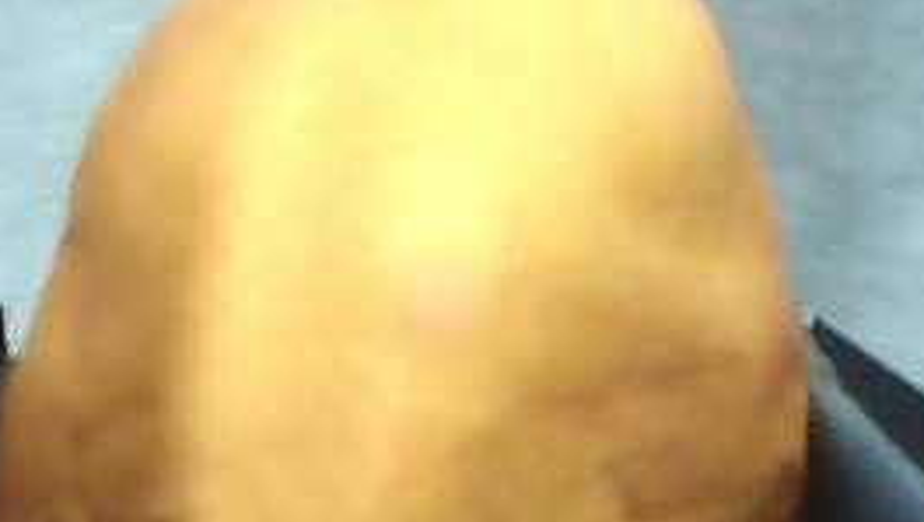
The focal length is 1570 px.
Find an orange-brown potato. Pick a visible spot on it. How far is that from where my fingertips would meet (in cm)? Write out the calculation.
Where the fingertips would meet: pixel (386, 348), depth ≈ 13.4 cm
Orange-brown potato: pixel (404, 418), depth ≈ 9.0 cm
Forward = object depth - fingertip depth = 9.0 - 13.4 = -4.4 cm
Right of the fingertips ≈ 0.1 cm
Down from the fingertips ≈ -0.5 cm
Straight-line distance = sqrt(forward^2 + right^2 + down^2) = sqrt((-4.4)^2 + 0.1^2 + (-0.5)^2) = 4.4 cm
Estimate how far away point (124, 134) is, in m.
0.108
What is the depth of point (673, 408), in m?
0.098
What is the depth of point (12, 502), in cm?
10.5
